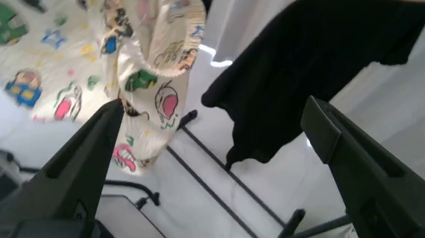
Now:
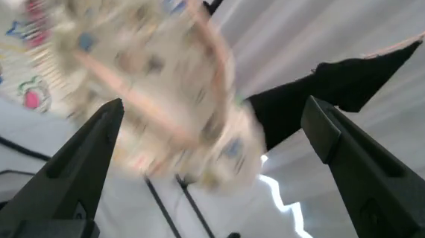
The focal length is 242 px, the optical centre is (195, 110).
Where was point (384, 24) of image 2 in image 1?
out of view
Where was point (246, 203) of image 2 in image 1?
[301, 179]
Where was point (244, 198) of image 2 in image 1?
[298, 175]
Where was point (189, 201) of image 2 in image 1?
[242, 186]
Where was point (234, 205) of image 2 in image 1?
[290, 183]
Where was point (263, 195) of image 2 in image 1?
[317, 167]
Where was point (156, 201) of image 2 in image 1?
[211, 196]
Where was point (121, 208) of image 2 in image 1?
[181, 209]
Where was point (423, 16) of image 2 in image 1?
out of view
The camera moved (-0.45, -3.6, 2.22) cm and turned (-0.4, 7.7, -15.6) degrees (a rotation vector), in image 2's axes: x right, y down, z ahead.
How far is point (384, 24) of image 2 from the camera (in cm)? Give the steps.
Same point in image 1: out of view, so can't triangulate
Estimated depth ≈ 87.1 cm
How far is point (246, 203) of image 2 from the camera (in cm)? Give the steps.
Same point in image 1: (301, 179)
Lens distortion: small
With the camera's turn undone = (301, 179) rotated by (0.4, -7.7, 15.6) degrees = (244, 195)
Disparity in y = 195 − 203 = -8 px, too small to triangulate
Estimated depth ≈ 127.7 cm
